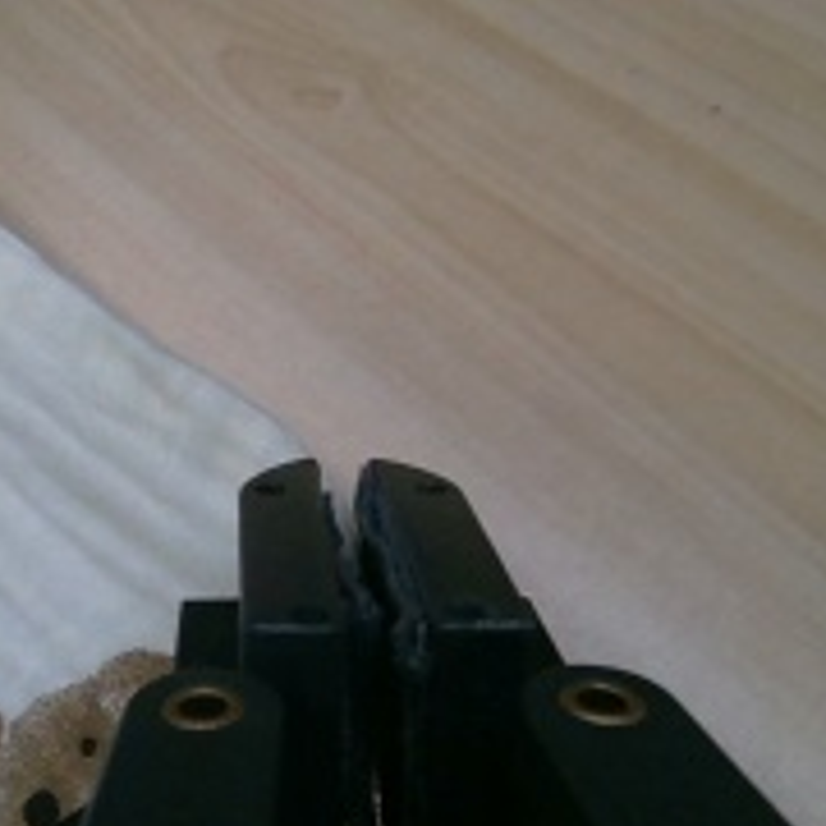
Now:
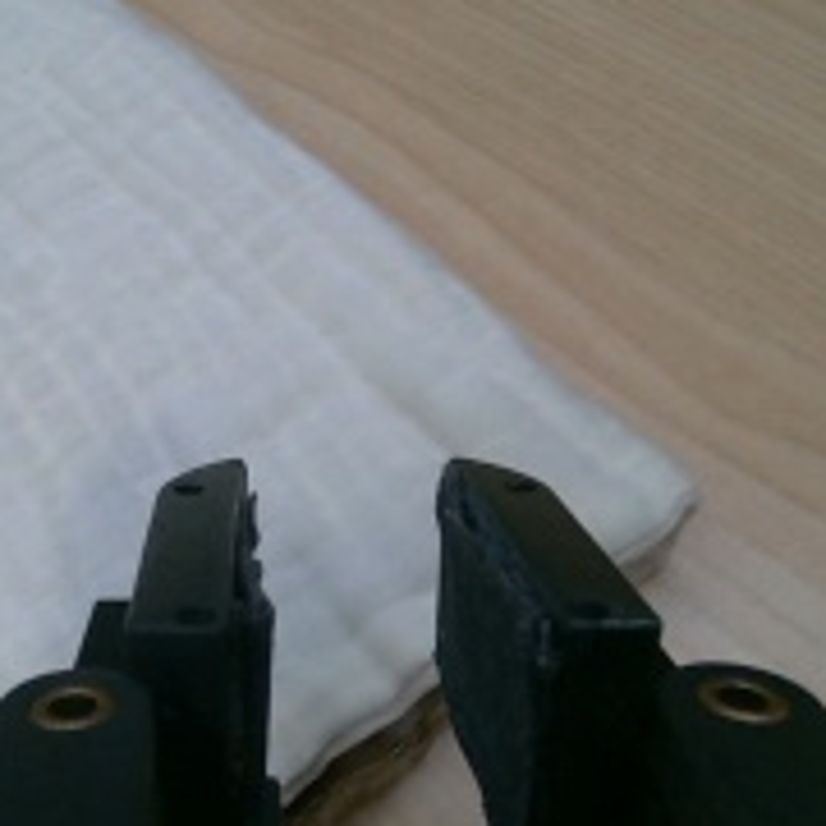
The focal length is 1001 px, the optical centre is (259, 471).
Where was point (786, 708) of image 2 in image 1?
on the gripper
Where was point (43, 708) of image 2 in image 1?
on the gripper
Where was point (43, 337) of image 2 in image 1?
out of view
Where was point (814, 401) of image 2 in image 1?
out of view
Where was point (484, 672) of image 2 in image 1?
on the gripper
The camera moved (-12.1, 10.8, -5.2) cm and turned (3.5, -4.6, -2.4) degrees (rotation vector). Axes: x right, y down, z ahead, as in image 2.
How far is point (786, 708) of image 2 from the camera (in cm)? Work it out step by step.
Match in image 1: it moves with the camera, so can't triangulate
Estimated depth ≈ 6.7 cm
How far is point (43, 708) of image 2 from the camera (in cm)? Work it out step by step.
Match in image 1: it moves with the camera, so can't triangulate
Estimated depth ≈ 6.9 cm
